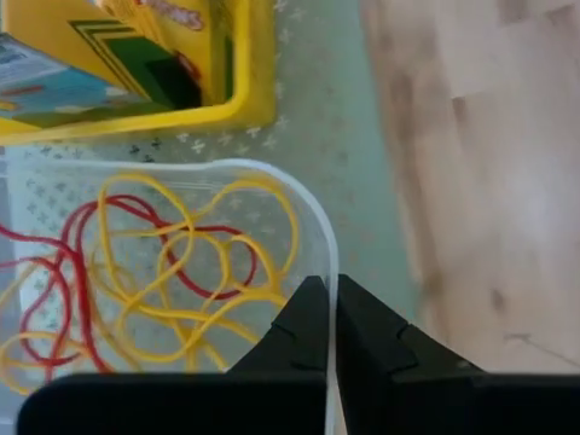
### Estimate the camera's range to pixel (439, 68). Answer in centimetres. Return JSON.
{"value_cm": 30.1}

### Pixel (552, 76) — depth (centimetres)? Return JSON.
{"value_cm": 27.3}

### need distance pixel (277, 330) to pixel (144, 67)
Answer in centimetres. Return JSON.
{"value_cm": 13.3}

### what's the real distance pixel (552, 76) to pixel (341, 92)
Answer in centimetres. Return JSON.
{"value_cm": 15.3}

### Length of the straight line joining pixel (554, 154) and pixel (32, 88) (centimetres)? Return JSON.
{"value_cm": 30.7}

### What's the distance to pixel (554, 154) from the camera position (centimetres)? Return JSON.
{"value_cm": 27.1}

### How far back from the lens is pixel (277, 330) (centimetres)? Return JSON.
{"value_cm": 7.2}

### How far is pixel (144, 67) from me, looking through this camera (centimetres)? Return JSON.
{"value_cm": 16.0}

